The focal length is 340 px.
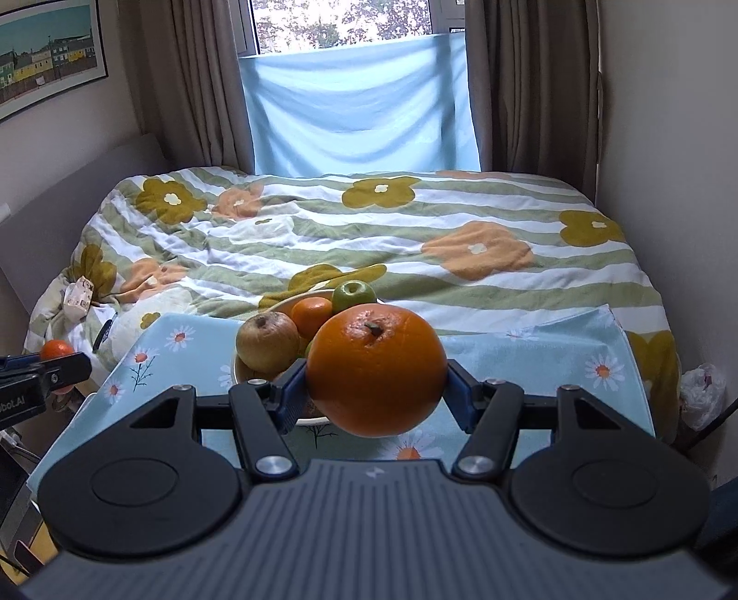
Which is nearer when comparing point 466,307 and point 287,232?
point 466,307

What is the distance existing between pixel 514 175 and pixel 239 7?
1.533 m

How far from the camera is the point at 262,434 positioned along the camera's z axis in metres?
0.069

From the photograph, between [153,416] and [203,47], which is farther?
[203,47]

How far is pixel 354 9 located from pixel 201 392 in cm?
162.6

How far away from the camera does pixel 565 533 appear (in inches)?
1.39

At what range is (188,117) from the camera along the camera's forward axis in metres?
1.390

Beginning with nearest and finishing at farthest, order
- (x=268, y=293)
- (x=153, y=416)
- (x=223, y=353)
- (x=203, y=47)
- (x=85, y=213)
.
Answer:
(x=153, y=416), (x=223, y=353), (x=268, y=293), (x=85, y=213), (x=203, y=47)

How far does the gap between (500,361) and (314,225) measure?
823 millimetres

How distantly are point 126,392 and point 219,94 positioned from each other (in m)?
1.501

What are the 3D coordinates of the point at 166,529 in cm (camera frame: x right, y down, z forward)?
(-3.1, 3.7, 3.5)

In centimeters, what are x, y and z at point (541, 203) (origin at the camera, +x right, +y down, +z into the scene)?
(56.4, -27.3, 103.7)

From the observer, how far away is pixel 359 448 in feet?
1.010

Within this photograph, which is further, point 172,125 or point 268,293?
point 172,125

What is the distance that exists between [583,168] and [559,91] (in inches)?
13.59

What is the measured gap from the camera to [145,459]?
0.162 ft

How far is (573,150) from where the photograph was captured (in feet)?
3.965

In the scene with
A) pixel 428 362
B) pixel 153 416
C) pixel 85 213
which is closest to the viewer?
pixel 153 416

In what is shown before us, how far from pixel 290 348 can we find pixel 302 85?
1.504m

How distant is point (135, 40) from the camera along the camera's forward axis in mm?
1099

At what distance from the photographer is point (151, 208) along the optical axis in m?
1.131

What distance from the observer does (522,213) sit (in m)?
1.001

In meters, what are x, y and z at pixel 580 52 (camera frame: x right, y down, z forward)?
(0.813, -0.915, 0.934)
